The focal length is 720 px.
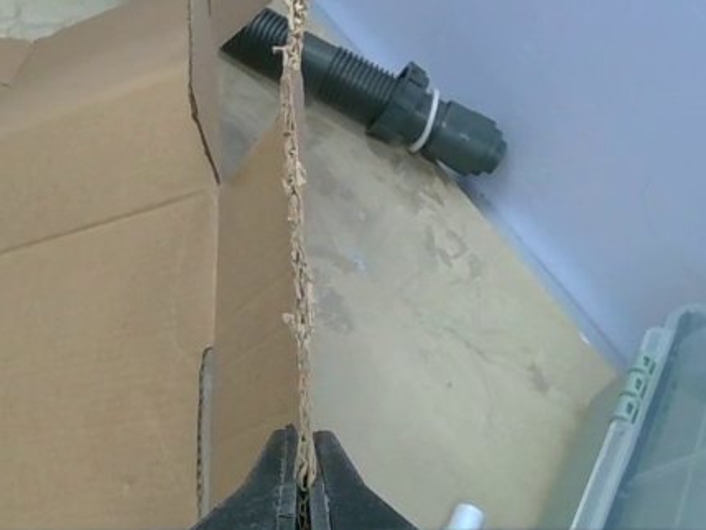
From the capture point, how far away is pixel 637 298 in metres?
0.58

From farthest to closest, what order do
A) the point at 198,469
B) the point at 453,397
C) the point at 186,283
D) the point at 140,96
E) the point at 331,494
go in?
the point at 453,397 > the point at 140,96 > the point at 186,283 > the point at 198,469 > the point at 331,494

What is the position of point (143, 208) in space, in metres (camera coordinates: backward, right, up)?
(-0.264, -0.078, 0.021)

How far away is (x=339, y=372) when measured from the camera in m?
0.48

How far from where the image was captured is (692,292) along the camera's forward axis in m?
0.55

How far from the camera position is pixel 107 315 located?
25.2 cm

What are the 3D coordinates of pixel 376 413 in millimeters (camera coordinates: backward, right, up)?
(-473, 15, -99)

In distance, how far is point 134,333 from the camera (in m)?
0.24

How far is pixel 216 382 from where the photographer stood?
21.5cm

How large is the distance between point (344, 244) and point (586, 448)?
22.4 cm

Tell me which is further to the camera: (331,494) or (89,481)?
(89,481)

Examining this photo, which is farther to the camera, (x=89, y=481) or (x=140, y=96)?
(x=140, y=96)

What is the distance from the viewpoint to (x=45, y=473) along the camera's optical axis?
9.38 inches

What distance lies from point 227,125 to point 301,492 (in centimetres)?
50.4

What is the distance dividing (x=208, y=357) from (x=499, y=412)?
0.33 metres

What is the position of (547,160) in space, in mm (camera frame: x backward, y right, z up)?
(-608, 161, 86)

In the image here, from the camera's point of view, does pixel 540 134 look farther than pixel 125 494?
Yes

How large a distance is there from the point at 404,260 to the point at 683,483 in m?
0.28

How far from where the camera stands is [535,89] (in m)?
0.60

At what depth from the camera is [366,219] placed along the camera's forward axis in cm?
57.3

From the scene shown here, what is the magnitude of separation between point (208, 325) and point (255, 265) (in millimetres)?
33

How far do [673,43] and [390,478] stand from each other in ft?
1.16

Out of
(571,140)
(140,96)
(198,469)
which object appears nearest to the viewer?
(198,469)
